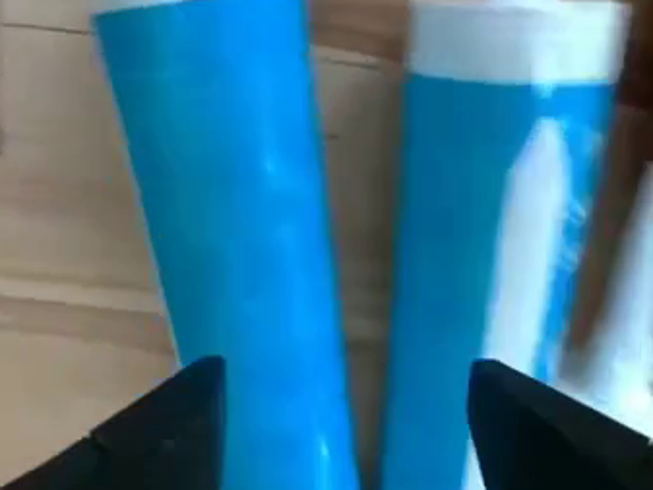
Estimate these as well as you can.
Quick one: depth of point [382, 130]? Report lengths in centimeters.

Roughly 19.4 cm from the viewpoint.

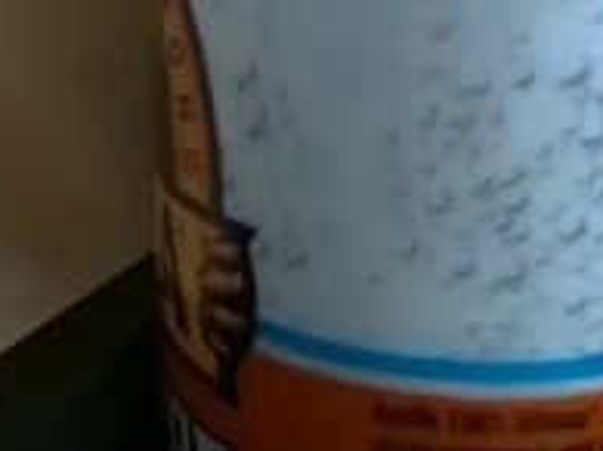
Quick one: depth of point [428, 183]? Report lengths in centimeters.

Roughly 6.0 cm from the viewpoint.

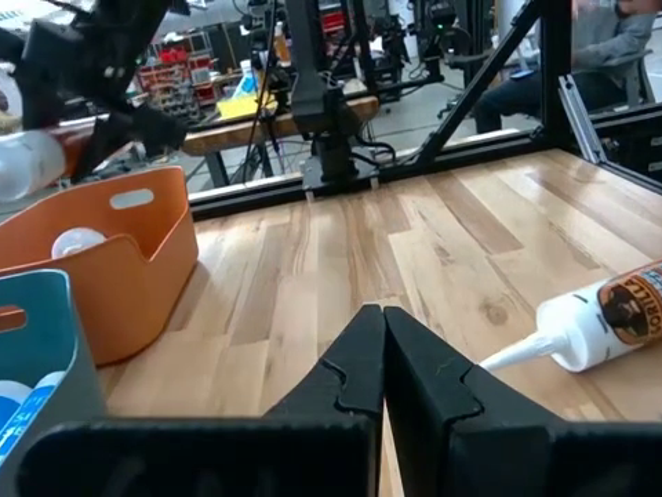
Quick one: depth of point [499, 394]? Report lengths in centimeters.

Roughly 6.3 cm from the viewpoint.

